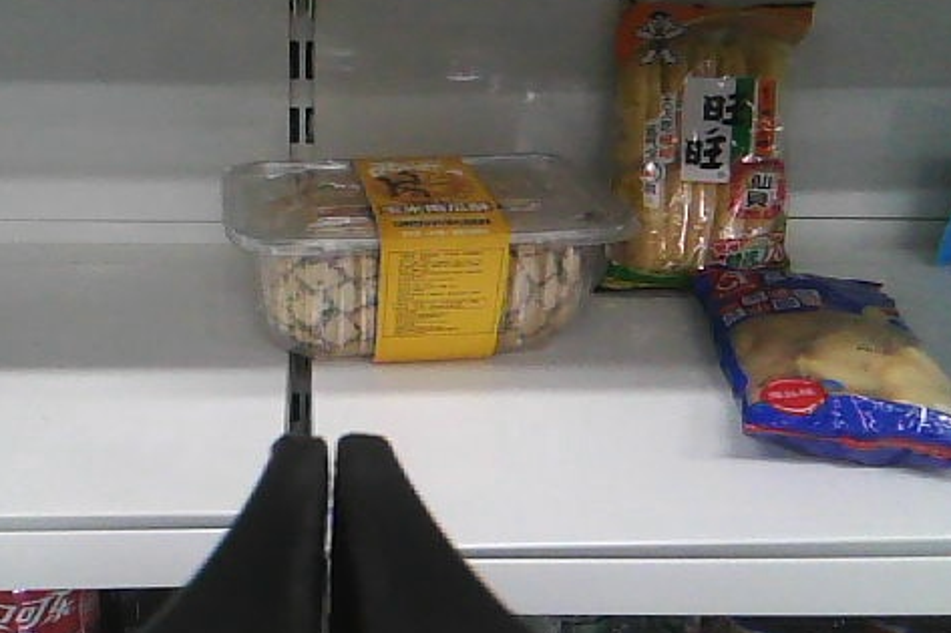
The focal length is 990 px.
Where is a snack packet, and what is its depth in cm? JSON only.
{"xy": [702, 69], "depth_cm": 67.0}
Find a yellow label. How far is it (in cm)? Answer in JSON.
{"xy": [443, 226], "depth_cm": 55.5}
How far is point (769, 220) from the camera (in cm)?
67.9
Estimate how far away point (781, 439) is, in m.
0.507
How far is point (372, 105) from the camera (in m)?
0.743
